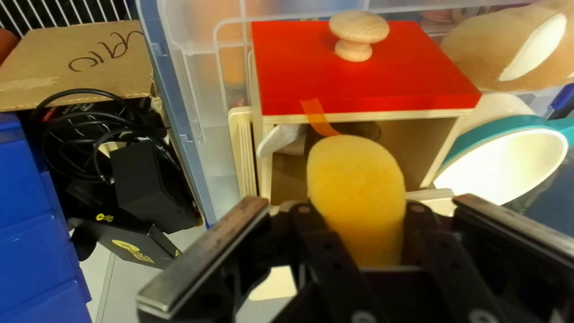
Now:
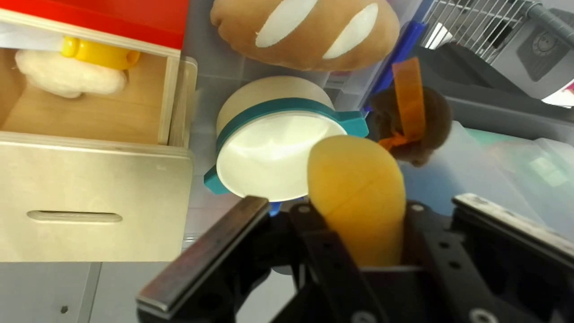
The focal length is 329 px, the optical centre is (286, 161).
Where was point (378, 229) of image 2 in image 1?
moved
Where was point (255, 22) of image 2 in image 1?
[503, 59]
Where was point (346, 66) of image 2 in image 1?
out of view
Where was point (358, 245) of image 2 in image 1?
moved
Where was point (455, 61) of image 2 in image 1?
out of view
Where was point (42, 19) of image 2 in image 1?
[375, 111]
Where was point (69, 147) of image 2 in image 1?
hidden
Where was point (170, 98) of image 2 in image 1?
[446, 149]
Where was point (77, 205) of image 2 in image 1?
hidden
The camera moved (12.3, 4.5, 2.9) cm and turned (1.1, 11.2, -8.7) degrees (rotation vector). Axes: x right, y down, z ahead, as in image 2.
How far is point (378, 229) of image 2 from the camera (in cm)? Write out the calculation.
Match in image 1: it moved, so can't triangulate
Estimated depth ≈ 12.1 cm
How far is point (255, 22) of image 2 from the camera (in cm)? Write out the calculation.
Match in image 1: (503, 59)
Lens distortion: small
With the camera's turn undone = (503, 59) rotated by (-1.1, -11.2, 8.7) degrees = (430, 102)
Disparity in x = 430 − 255 = 175 px
Pixels from centre = 430 − 286 = 144 px
Depth = (focal length × move right − pixels from centre × move ahead) / disparity = (329 × 12.3 − 144 × 2.9) / 175 = (4046.7 − 417.6) / 175 = 3629.1 / 175 = 20.7 cm
